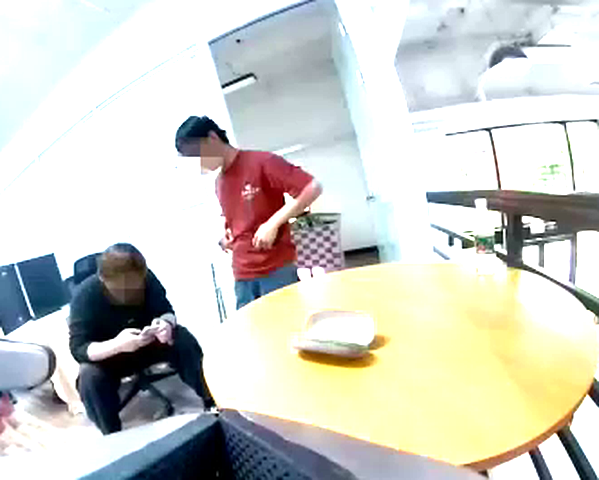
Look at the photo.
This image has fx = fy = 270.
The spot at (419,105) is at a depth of 4.00 m.
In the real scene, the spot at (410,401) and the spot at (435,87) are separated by 4.72 m, point to point.
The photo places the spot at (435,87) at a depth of 3.89 m.
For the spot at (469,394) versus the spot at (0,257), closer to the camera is the spot at (469,394).
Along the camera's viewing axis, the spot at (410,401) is 0.38 m out.
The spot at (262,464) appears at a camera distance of 0.07 m.
